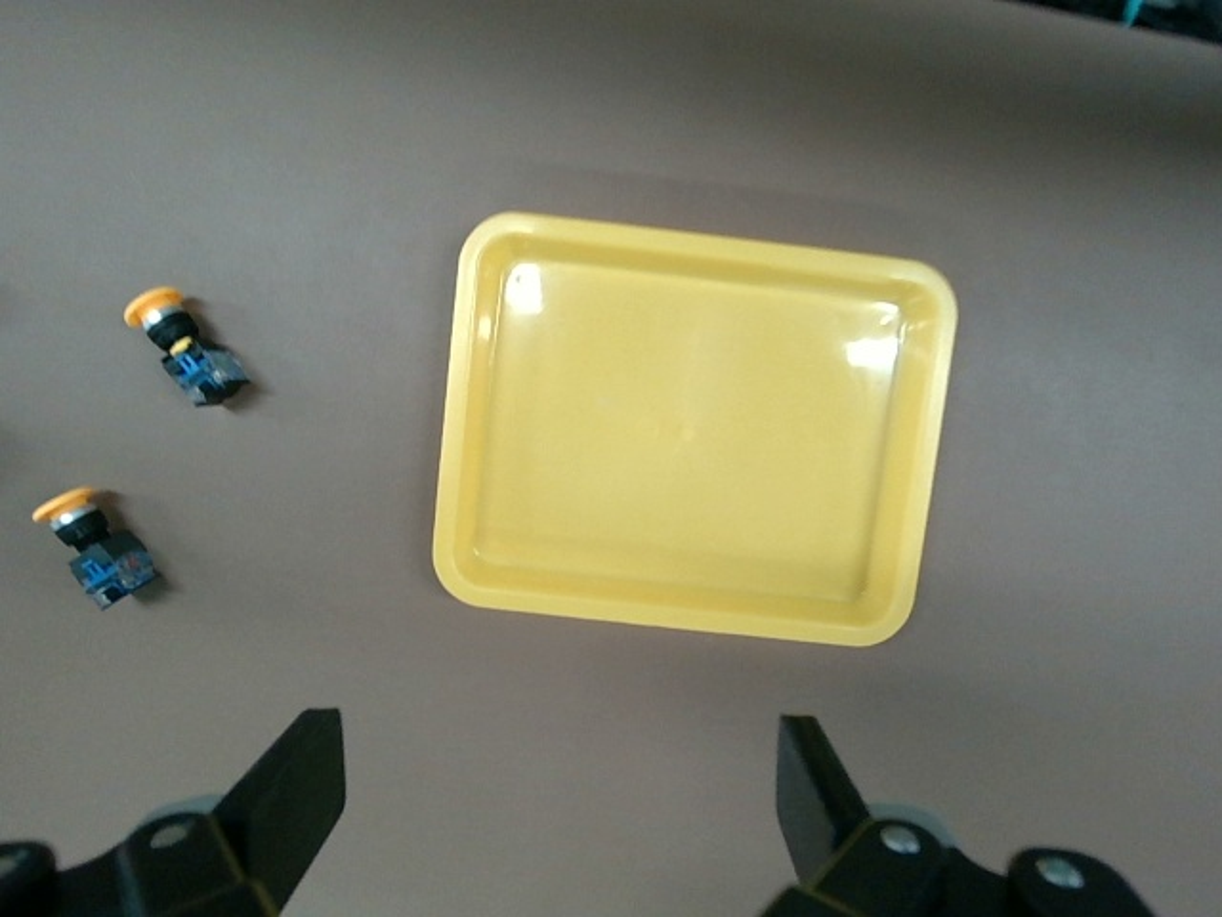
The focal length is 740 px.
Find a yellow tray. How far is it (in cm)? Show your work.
Position in the image: (695, 455)
Edge pixels: (446, 403), (935, 460)
Size in the image = √((935 − 446)² + (460 − 403)²) = 492 px
True size ≈ 33.7 cm
Distance from the camera = focal length × true size / size in the image = 740 × 33.7 / 492 = 50.7 cm
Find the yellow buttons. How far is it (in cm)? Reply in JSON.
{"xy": [96, 543], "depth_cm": 50.5}
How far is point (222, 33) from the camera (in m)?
0.499
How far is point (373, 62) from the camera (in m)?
0.502
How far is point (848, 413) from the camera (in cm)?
52.6
